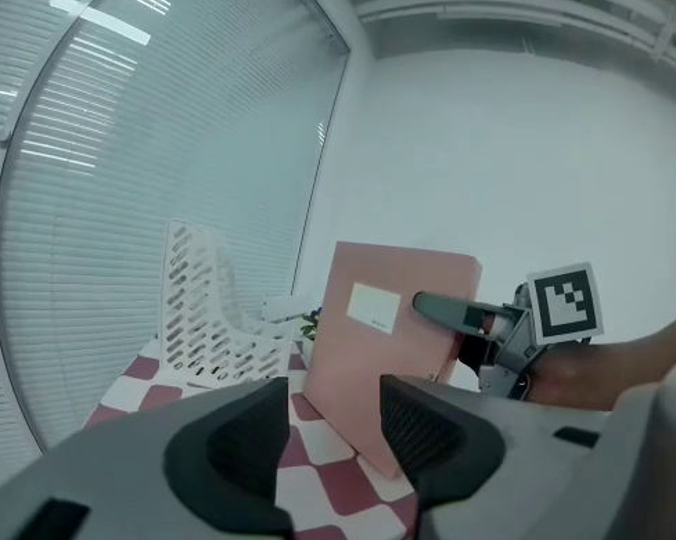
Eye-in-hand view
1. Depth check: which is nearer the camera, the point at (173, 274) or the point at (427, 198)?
The point at (173, 274) is in front.
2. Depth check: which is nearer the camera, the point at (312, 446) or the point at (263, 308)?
The point at (312, 446) is in front.
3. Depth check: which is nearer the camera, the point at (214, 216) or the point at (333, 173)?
The point at (214, 216) is in front.
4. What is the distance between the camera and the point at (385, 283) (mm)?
I'd say 282 mm.
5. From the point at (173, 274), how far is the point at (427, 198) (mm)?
About 1063 mm apart.
